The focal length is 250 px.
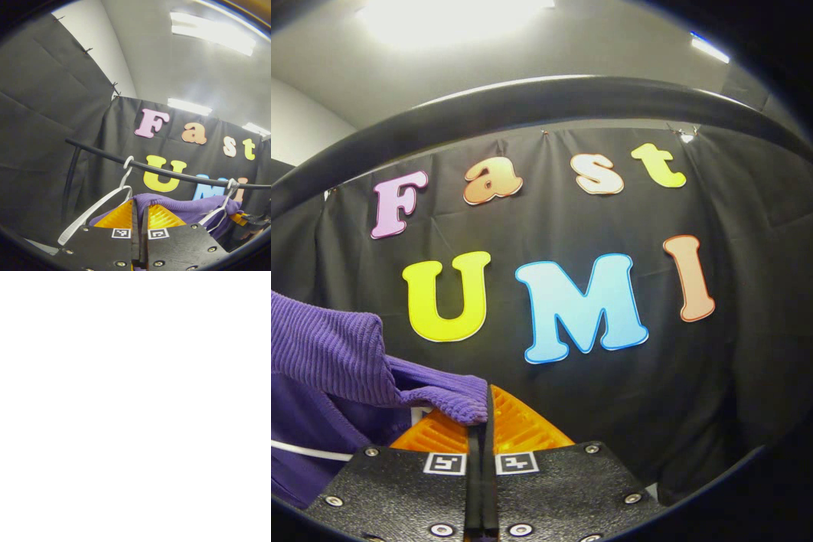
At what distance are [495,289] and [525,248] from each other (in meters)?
0.169

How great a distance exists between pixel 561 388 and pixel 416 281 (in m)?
0.594

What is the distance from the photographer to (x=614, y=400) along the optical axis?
581 millimetres

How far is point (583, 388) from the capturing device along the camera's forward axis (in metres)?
0.593

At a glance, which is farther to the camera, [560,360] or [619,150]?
[619,150]

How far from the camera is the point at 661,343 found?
2.078ft

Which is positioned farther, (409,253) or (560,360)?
(409,253)

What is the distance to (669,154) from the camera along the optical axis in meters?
0.875

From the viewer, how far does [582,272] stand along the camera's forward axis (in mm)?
709

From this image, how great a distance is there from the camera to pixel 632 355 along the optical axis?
62.3 centimetres

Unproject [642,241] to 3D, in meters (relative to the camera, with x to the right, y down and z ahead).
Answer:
(0.329, -0.105, 0.738)

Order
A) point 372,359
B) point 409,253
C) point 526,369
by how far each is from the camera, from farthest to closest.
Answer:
point 409,253, point 526,369, point 372,359

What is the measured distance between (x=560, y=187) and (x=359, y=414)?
874 millimetres

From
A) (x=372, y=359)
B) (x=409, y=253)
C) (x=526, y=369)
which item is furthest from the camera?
(x=409, y=253)

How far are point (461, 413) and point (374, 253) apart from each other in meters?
0.939

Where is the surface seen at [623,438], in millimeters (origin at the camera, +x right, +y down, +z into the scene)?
(293, 553, 545)

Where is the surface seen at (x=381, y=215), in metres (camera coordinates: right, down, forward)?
(-0.659, -0.277, 0.840)

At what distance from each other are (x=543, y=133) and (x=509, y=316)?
2.933 feet

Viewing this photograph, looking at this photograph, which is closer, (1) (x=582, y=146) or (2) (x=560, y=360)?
(2) (x=560, y=360)

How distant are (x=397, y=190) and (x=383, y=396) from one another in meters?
1.059

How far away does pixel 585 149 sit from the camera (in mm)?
895

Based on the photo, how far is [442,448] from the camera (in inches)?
2.73

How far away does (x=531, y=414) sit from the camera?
0.107 meters
